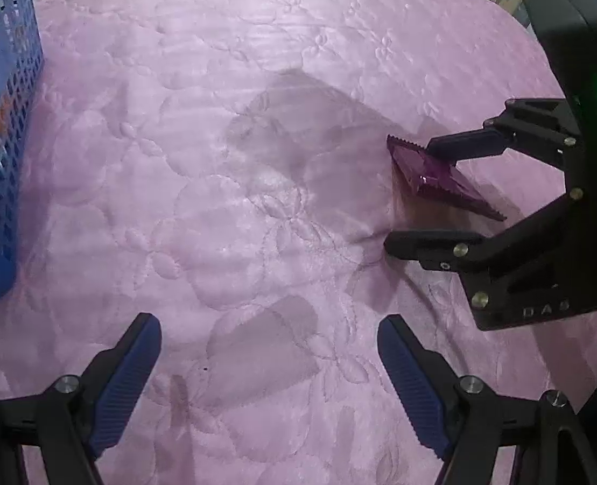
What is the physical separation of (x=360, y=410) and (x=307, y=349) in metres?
0.040

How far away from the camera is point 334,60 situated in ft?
0.765

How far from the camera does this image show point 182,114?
182 millimetres

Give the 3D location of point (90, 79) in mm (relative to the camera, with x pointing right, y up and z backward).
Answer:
(-147, 117, -180)

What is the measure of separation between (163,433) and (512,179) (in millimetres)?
290

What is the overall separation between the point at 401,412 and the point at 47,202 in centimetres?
21.7

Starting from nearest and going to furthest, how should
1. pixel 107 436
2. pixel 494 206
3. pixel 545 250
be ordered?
1. pixel 107 436
2. pixel 545 250
3. pixel 494 206

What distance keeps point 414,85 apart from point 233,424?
0.272 meters

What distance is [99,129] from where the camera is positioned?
6.54 inches

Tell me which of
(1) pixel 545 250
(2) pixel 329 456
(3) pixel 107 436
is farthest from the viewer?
(2) pixel 329 456

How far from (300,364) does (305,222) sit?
2.82 inches

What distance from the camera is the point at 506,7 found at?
44.45 inches

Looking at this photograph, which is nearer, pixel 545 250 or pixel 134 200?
pixel 545 250

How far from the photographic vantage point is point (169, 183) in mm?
163

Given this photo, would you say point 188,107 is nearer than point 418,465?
No

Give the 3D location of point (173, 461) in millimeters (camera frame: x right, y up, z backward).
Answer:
(-51, -97, -113)

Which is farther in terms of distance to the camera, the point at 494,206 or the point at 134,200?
the point at 494,206

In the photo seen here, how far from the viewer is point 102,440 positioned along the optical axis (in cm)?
6.0

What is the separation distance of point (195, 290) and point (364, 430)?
0.105m

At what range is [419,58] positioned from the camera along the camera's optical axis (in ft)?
0.870

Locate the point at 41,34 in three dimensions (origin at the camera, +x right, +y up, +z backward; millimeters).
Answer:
(-238, 196, -191)

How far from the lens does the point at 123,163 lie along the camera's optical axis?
0.529 feet

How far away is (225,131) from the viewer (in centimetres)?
18.4
